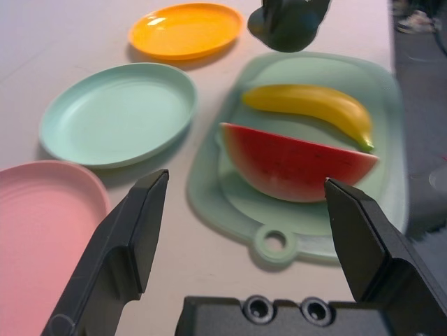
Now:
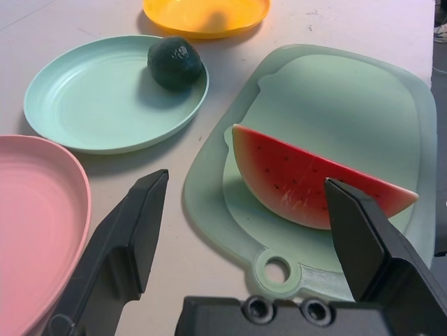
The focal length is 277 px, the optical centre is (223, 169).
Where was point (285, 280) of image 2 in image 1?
[283, 248]
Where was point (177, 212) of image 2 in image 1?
[184, 207]
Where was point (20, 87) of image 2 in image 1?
[32, 123]
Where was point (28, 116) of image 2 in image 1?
[45, 143]
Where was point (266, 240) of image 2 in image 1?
[262, 218]
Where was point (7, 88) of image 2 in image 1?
[20, 126]
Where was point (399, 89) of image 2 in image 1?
[364, 78]
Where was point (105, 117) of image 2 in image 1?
[110, 137]
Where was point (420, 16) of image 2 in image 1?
[377, 13]
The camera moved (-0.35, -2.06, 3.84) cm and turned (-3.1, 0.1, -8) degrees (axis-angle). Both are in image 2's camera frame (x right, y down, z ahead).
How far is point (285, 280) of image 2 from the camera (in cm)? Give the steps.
Same point in image 1: (283, 248)
Lens distortion: small
Without the rotation = (283, 248) rotated by (3.1, -0.1, 8) degrees = (271, 239)
Parallax in y = 239 - 280 = -41 px
Pixels from centre = 239 - 169 = 70 px
Depth = (focal length · move down - pixels from centre · move ahead) / parallax = (277 · (-2.06) - 70 · 3.84) / (-41) = (-570.62 - 268.8) / (-41) = -839.42 / (-41) = 20.5 cm
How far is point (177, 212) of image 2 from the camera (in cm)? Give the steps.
Same point in image 1: (184, 207)
Lens distortion: small
Without the rotation = (184, 207) rotated by (3.1, -0.1, 8) degrees = (180, 186)
Parallax in y = 186 - 212 = -26 px
Pixels from centre = 186 - 169 = 17 px
Depth = (focal length · move down - pixels from centre · move ahead) / parallax = (277 · (-2.06) - 17 · 3.84) / (-26) = (-570.62 - 65.28) / (-26) = -635.9 / (-26) = 24.5 cm
